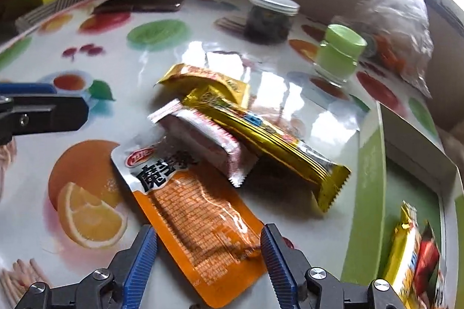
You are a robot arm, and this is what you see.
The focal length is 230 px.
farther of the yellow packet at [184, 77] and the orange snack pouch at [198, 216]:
The yellow packet
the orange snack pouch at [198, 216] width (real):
5.3 centimeters
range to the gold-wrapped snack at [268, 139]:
14.0 centimeters
